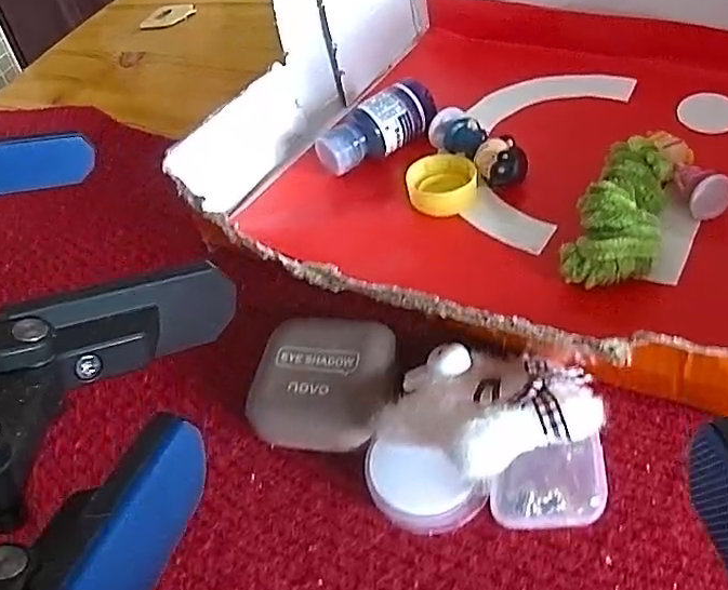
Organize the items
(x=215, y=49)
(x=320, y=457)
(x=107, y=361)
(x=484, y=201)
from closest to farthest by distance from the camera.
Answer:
(x=107, y=361) → (x=320, y=457) → (x=484, y=201) → (x=215, y=49)

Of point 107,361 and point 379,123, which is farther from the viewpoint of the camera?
point 379,123

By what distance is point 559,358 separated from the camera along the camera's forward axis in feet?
0.625

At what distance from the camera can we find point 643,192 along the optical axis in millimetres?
238

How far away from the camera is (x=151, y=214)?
0.328 metres

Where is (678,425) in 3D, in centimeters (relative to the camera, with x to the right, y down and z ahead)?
(9.9, 4.3, 19.4)

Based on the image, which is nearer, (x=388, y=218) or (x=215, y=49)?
(x=388, y=218)

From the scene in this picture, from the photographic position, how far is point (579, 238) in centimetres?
22.9

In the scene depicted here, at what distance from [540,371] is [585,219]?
6.6 cm

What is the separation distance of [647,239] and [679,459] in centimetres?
7.9

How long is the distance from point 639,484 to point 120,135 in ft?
1.147

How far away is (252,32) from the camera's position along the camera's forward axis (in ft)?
1.505

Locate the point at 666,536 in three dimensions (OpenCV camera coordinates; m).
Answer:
(0.086, 0.072, 0.171)

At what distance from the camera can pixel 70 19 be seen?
50.08 inches

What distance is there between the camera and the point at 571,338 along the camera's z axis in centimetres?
16.5

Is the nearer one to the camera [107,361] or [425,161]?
[107,361]

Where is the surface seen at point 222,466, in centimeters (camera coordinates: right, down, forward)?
(-5.0, 6.0, 22.5)

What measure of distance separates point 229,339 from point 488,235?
11.1 cm

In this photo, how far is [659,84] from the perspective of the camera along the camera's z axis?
0.306 metres

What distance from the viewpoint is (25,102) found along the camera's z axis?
0.486m

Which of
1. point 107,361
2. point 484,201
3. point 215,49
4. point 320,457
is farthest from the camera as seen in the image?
point 215,49

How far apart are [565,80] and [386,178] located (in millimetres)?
116

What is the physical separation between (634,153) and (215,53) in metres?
0.322
